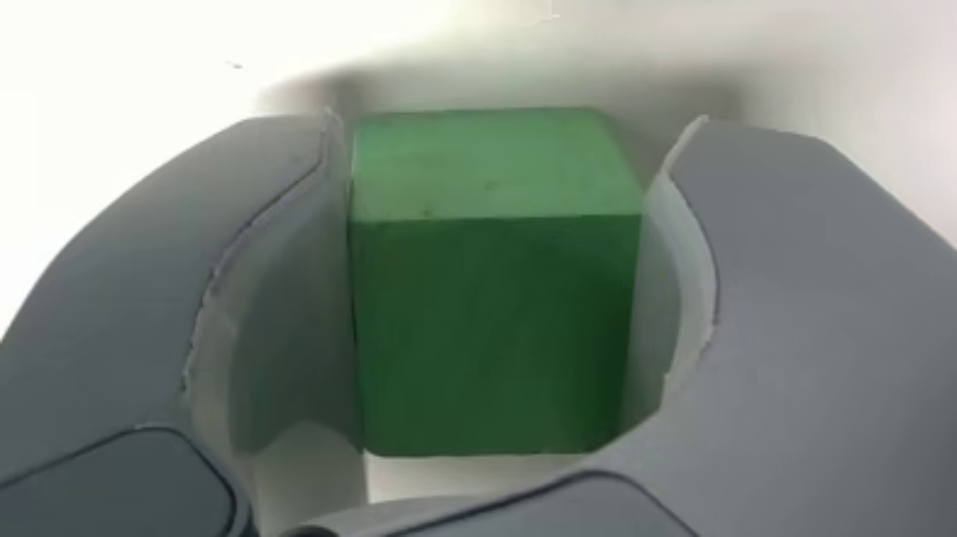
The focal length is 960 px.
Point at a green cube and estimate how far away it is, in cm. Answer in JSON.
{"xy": [496, 220], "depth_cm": 11.8}
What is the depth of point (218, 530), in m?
0.07
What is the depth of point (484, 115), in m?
0.15
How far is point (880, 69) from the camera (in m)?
0.15
